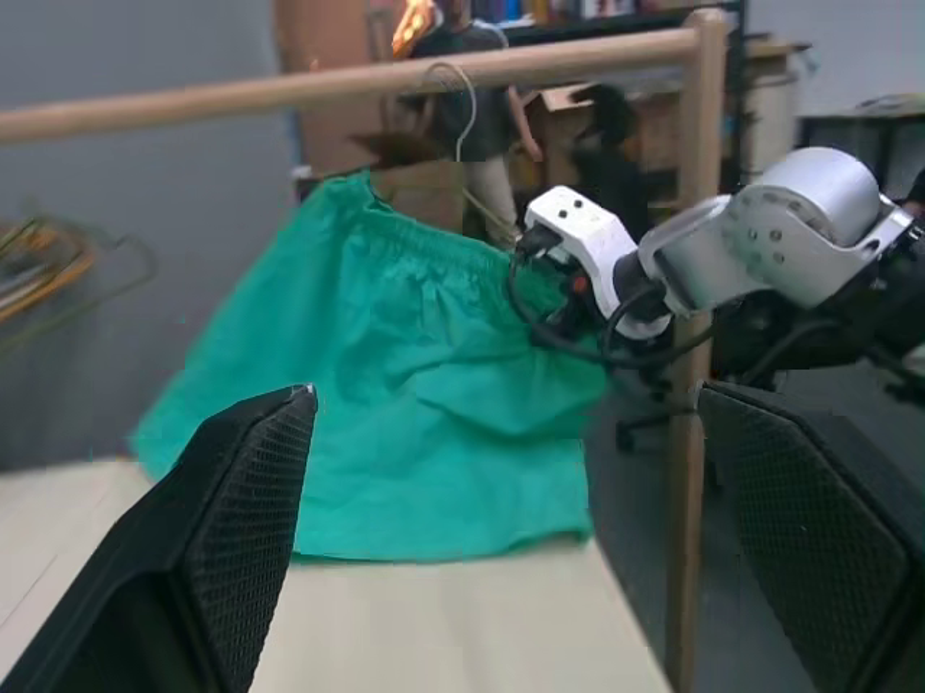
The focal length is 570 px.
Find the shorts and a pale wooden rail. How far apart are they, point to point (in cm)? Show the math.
Shorts: at (392, 391), depth ≈ 46.7 cm
Pale wooden rail: at (349, 87), depth ≈ 47.4 cm
Offset in the image plane ≈ 25.7 cm
Depth offset = 47.4 - 46.7 = 0.7 cm
Straight-line distance = √(offset in the image plane² + depth offset²) = √(25.7² + 0.7²) = 25.7 cm
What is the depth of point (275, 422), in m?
0.083
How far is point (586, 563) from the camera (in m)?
0.338
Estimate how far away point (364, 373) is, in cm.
47.4
